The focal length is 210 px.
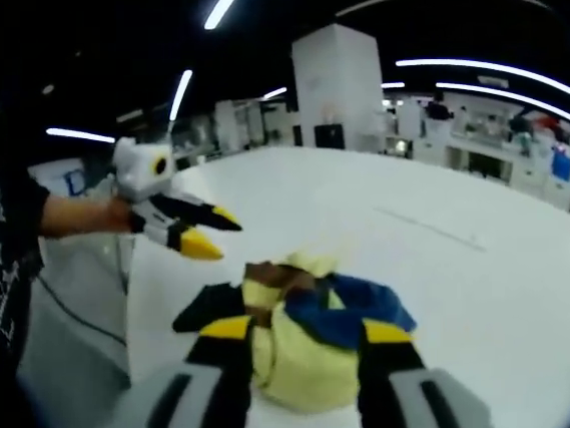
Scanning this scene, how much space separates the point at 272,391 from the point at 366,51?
344.5 centimetres

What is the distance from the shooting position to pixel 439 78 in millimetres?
3549

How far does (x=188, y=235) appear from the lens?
0.659 feet

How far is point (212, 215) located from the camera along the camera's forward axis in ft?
0.867

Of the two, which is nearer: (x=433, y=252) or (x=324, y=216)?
(x=433, y=252)

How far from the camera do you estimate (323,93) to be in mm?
2511

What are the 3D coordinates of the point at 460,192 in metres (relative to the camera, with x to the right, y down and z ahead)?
(0.556, -0.074, 0.498)

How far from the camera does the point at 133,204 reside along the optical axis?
221mm

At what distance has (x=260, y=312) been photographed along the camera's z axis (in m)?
0.174

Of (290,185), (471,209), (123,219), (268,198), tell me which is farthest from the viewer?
(290,185)

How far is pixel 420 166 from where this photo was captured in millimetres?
801

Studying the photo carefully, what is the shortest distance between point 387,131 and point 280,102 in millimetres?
3797

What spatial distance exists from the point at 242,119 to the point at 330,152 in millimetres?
5142

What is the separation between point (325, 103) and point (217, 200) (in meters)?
2.484

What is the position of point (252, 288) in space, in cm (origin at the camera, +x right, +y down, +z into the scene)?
(-3.1, 6.9, 18.8)

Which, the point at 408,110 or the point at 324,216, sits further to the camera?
the point at 408,110

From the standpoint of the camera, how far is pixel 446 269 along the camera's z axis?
25.0 cm

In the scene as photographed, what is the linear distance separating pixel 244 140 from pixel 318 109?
3574mm

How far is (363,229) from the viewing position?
40.1cm

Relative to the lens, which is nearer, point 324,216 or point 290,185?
point 324,216

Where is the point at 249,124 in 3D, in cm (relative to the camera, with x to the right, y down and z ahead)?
(-104.2, -257.9, 565.4)

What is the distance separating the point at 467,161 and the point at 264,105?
5041mm

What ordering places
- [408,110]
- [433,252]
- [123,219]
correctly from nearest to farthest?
[123,219] < [433,252] < [408,110]
